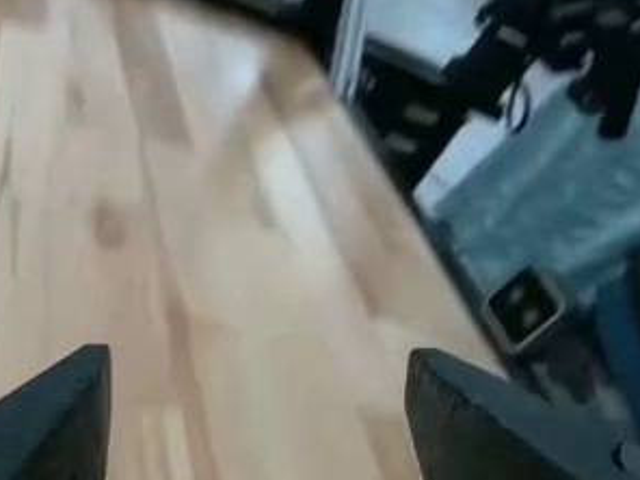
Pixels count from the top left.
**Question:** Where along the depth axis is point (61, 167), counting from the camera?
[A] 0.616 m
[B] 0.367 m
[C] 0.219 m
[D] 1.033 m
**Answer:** [B]

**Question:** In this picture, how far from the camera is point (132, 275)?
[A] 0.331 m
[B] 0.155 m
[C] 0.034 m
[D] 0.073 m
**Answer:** [A]

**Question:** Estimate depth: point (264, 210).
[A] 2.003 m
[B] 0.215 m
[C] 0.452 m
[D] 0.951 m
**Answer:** [C]

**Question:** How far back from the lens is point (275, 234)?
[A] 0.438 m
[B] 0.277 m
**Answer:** [A]

